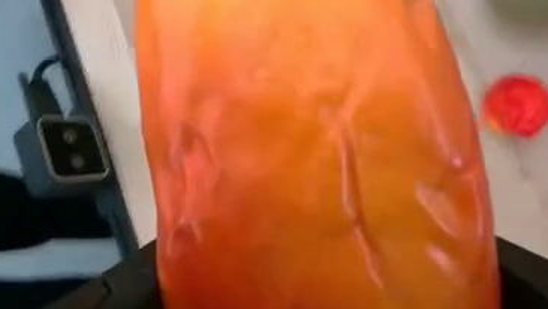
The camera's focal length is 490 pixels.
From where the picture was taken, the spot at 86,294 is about 6.9 cm away.
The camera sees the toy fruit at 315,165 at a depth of 6.1 cm.
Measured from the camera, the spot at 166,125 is 6.7 cm away.
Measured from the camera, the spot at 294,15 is 6.2 cm away.
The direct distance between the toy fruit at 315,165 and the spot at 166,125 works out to 2.2 cm.
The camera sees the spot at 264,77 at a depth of 6.2 cm.
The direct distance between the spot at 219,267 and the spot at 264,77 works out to 2.6 cm.
